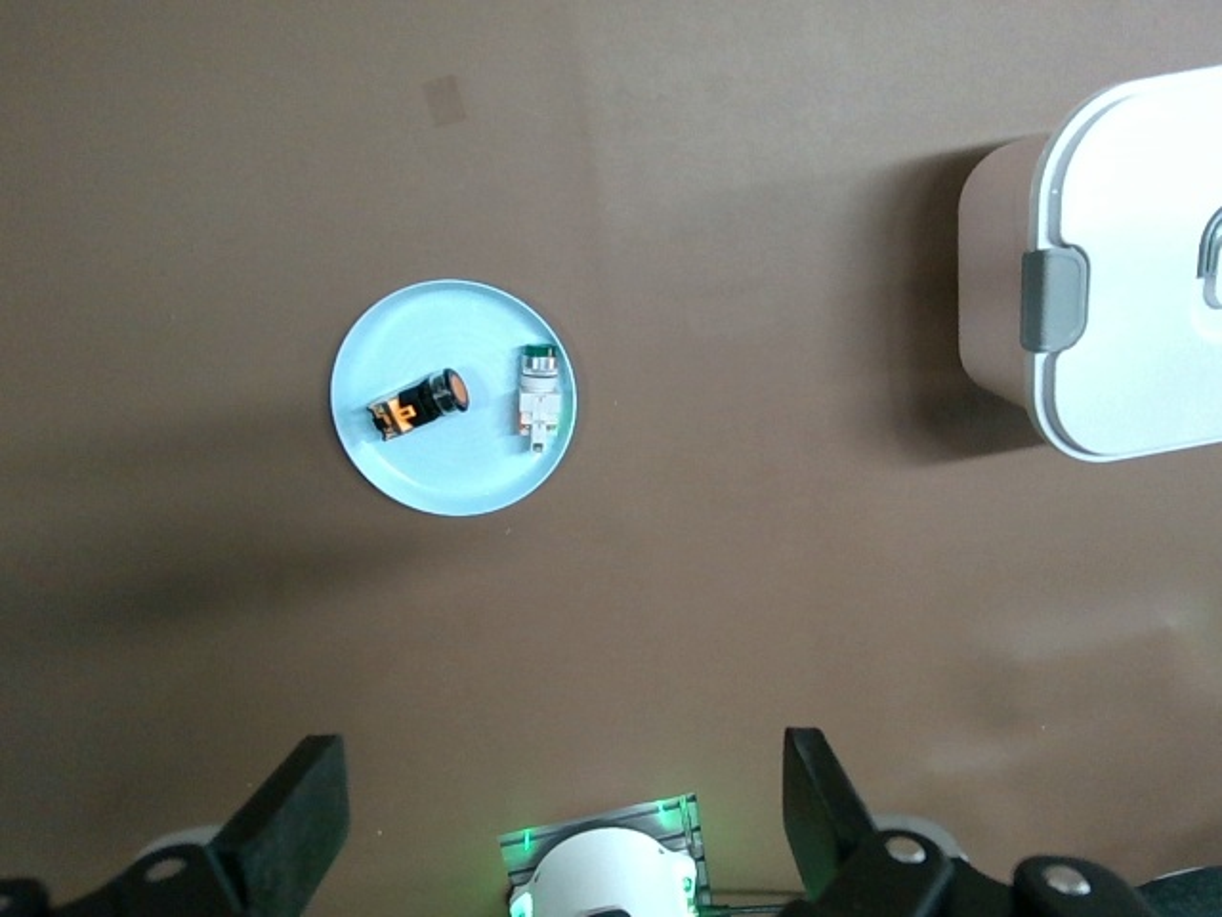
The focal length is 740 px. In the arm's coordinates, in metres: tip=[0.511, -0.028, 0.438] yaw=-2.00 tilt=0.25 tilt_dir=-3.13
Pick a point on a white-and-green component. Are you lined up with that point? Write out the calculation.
White-and-green component: pixel (539, 396)
Where the gripper would land: (540, 379)
Error right in the picture ≈ -0.002 m
Error up in the picture ≈ -0.012 m
Picture right, in the arm's axes = (cos(yaw), sin(yaw)) = (cos(-2.00), sin(-2.00)) = (-0.416, -0.909)
Picture up, in the arm's axes = (-sin(yaw), cos(yaw)) = (0.909, -0.416)
Move = error right × picture right + error up × picture up = -0.002 × (-0.416, -0.909) + (-0.012) × (0.909, -0.416) = (-0.010, 0.007) m
New position = tip + move = (0.511, -0.028) + (-0.010, 0.007) = (0.501, -0.021) m
Distance to move = √((-0.010)² + 0.007²) = 0.012 m
Lined up (within 0.02 m)? 0.012 < 0.02, so yes
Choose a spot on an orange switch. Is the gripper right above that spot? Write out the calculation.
Orange switch: pixel (417, 405)
Where the gripper would land: (540, 379)
Error right in the picture ≈ -0.092 m
Error up in the picture ≈ -0.015 m
Picture right, in the arm's axes = (cos(yaw), sin(yaw)) = (cos(-2.00), sin(-2.00)) = (-0.416, -0.909)
Picture up, in the arm's axes = (-sin(yaw), cos(yaw)) = (0.909, -0.416)
Move = error right × picture right + error up × picture up = -0.092 × (-0.416, -0.909) + (-0.015) × (0.909, -0.416) = (0.025, 0.090) m
New position = tip + move = (0.511, -0.028) + (0.025, 0.090) = (0.536, 0.062) m
Distance to move = √(0.025² + 0.090²) = 0.093 m
Lined up (within 0.02 m)? 0.093 ≥ 0.02, so no
